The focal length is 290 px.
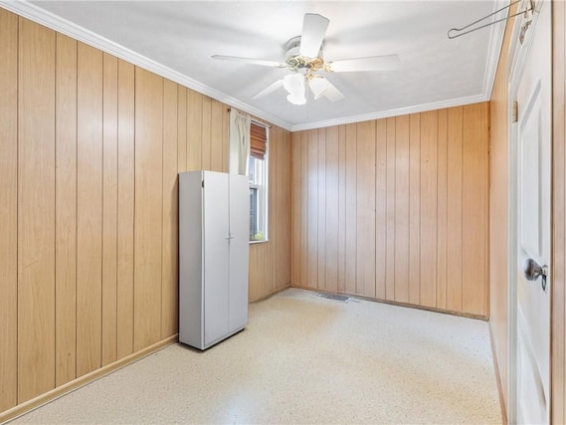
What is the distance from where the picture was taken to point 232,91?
120 inches

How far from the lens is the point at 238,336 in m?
2.80

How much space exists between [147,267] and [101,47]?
5.57 ft

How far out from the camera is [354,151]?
3872 millimetres

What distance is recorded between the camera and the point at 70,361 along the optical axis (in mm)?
2052

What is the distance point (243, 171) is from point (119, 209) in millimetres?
1447

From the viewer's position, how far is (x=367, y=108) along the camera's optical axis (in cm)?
351

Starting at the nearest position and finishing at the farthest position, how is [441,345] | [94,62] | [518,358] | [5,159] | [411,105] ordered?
[518,358] → [5,159] → [94,62] → [441,345] → [411,105]

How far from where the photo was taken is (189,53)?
7.67 ft

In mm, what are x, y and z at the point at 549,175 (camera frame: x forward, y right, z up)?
(799, 747, 103)

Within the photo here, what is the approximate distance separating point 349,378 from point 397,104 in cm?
285

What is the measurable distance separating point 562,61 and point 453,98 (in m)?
2.87

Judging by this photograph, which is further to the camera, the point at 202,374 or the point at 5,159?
the point at 202,374

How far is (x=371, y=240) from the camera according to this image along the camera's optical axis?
149 inches

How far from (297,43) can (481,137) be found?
2344 mm

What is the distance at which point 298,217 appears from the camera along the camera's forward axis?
4.36 meters

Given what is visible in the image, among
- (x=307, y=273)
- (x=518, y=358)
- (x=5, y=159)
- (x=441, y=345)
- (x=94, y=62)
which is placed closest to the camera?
(x=518, y=358)

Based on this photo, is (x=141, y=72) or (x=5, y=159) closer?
(x=5, y=159)

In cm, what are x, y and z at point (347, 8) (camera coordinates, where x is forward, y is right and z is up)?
(175, 39, 122)

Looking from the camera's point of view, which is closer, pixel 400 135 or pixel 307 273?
pixel 400 135

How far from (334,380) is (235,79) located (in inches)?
104

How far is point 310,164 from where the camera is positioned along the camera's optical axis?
4.23 meters

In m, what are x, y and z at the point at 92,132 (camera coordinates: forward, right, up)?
(2.16, -1.36, 0.57)
